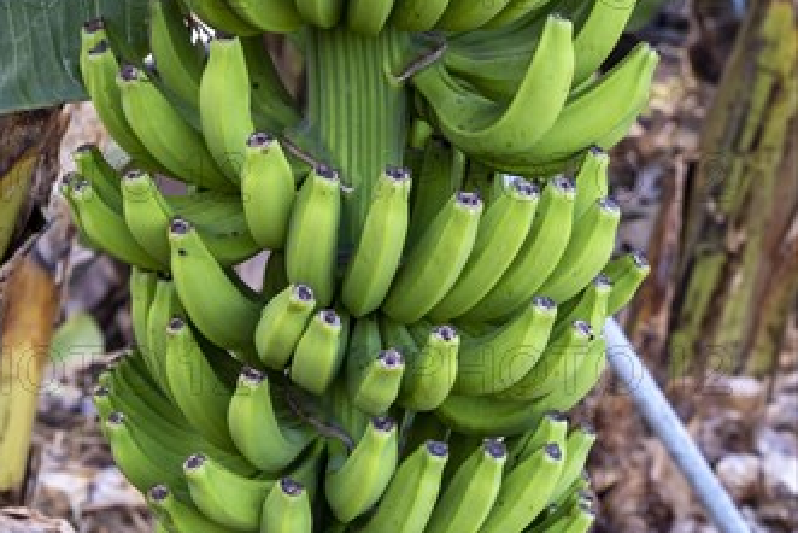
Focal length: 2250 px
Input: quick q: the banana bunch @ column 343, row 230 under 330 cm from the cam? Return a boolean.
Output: True
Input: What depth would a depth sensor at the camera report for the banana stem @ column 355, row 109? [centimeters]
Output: 177
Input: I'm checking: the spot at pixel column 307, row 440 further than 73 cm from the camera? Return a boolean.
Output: True
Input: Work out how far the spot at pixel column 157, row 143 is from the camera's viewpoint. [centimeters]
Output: 174
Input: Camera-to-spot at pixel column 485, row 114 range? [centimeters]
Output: 175
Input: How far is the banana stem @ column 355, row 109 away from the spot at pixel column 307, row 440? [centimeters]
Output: 26
